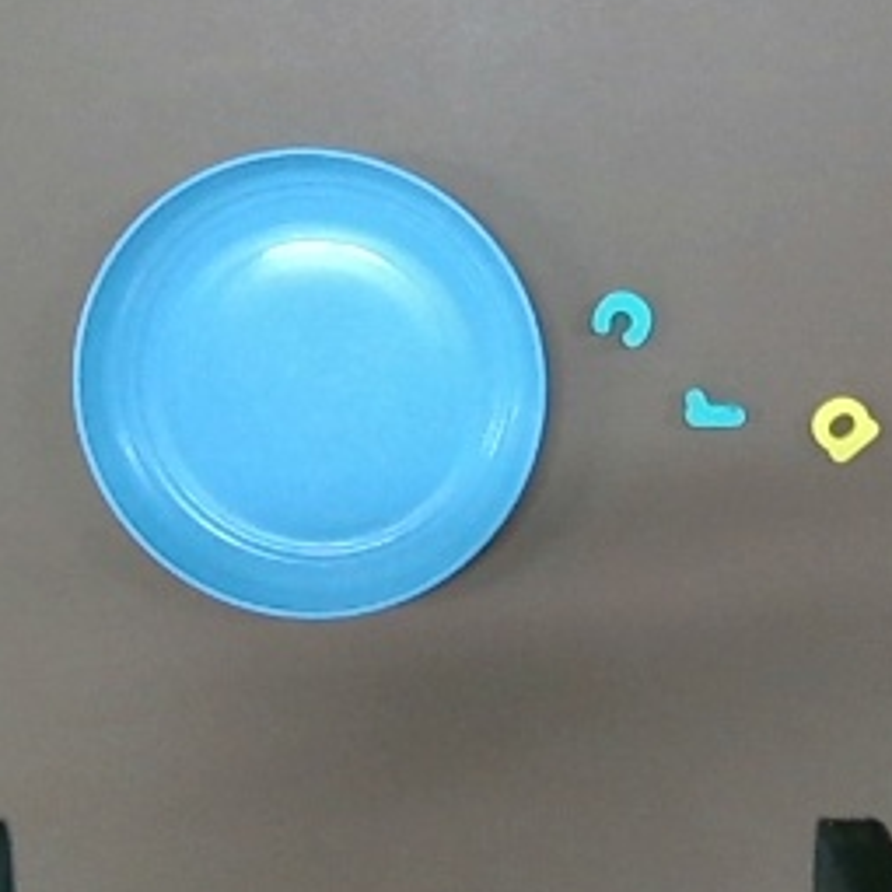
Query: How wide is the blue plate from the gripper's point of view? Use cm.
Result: 20.0
